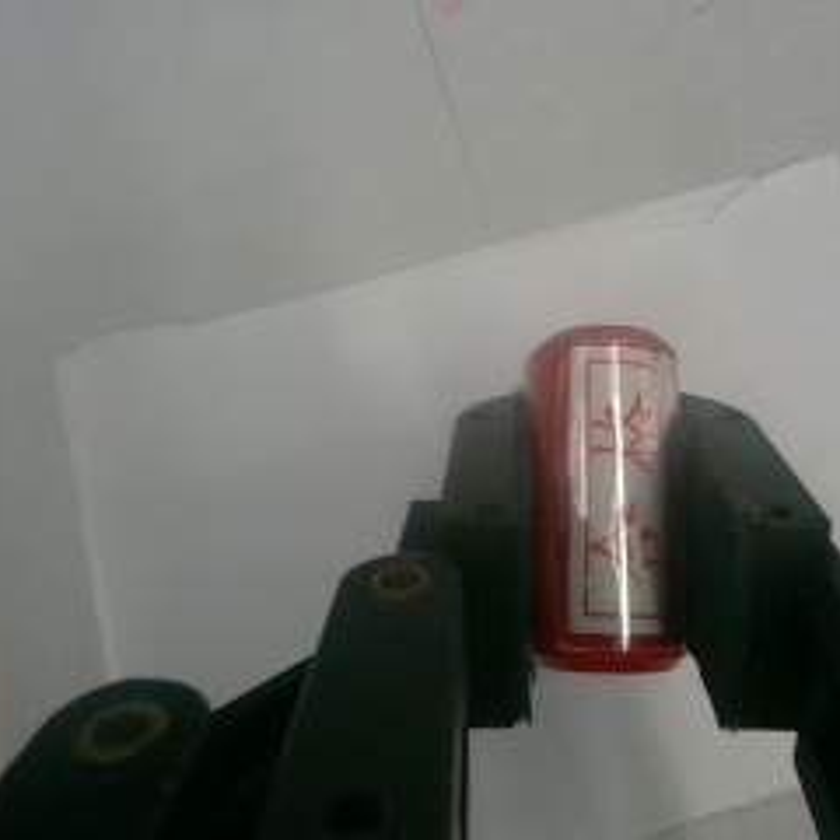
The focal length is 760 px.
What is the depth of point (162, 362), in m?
0.138
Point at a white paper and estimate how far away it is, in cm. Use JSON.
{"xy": [260, 421], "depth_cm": 13.5}
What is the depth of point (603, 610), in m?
0.087
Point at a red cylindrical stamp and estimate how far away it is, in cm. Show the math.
Location: (600, 369)
Endpoints: (601, 326), (606, 669)
Span in pixels = sqrt((606 - 601)**2 + (669 - 326)**2) = 343 px
Physical span ~ 4.2 cm
Distance = focal length * physical span / span in pixels = 760 * 4.2 / 343 = 9.3 cm
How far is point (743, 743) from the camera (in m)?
0.124
